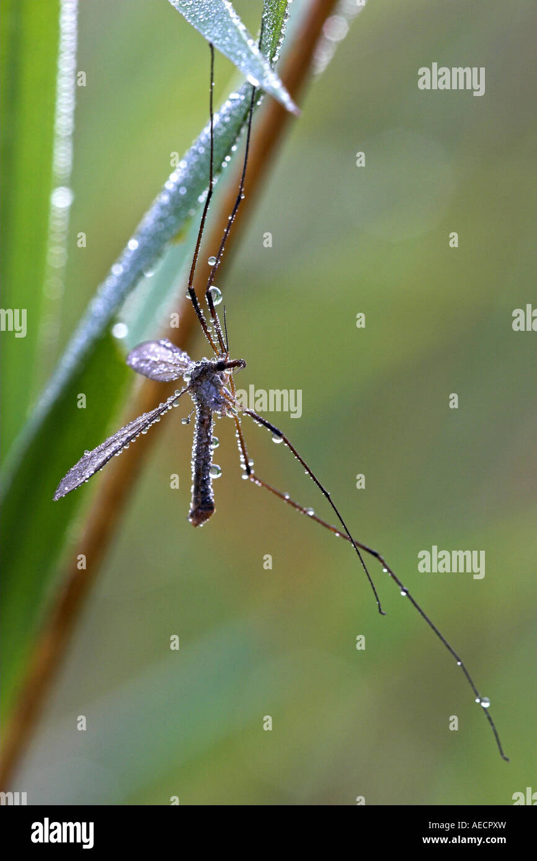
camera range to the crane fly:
12 centimeters
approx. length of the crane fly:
7 centimeters
